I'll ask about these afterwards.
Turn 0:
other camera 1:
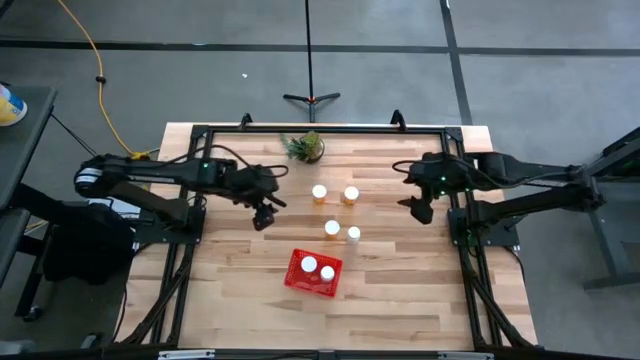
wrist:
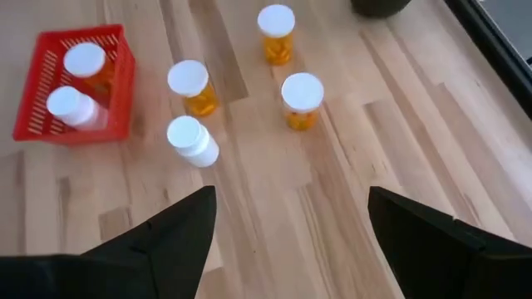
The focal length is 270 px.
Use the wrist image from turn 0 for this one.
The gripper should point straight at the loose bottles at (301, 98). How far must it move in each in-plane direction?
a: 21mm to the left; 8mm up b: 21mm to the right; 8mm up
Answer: b
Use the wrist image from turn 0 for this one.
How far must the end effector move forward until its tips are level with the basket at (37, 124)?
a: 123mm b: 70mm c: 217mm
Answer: c
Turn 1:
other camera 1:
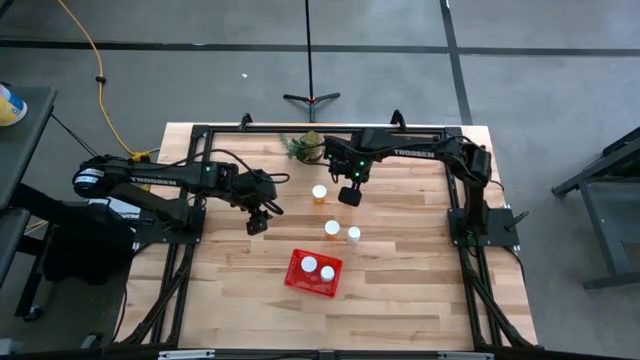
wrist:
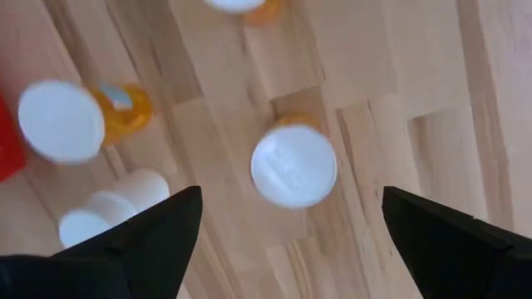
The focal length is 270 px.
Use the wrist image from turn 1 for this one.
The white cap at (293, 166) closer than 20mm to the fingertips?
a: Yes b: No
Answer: b
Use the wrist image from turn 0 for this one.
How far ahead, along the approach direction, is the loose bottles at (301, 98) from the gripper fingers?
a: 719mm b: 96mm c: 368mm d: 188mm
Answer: d
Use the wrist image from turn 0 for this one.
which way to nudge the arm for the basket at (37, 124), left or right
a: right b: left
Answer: b
